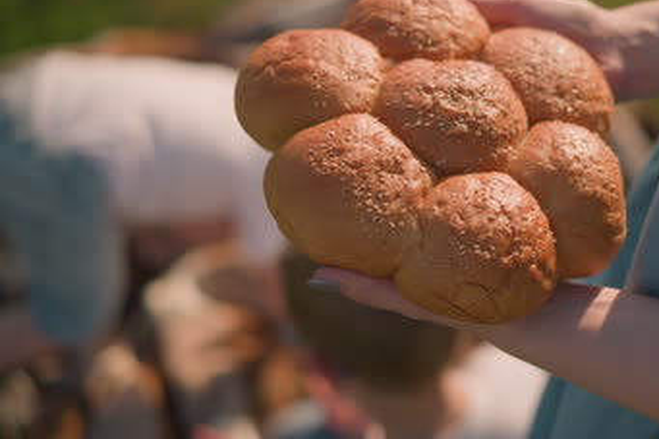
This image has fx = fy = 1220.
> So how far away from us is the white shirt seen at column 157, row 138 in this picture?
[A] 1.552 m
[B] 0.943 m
A
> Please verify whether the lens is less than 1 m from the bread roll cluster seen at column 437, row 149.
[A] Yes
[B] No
A
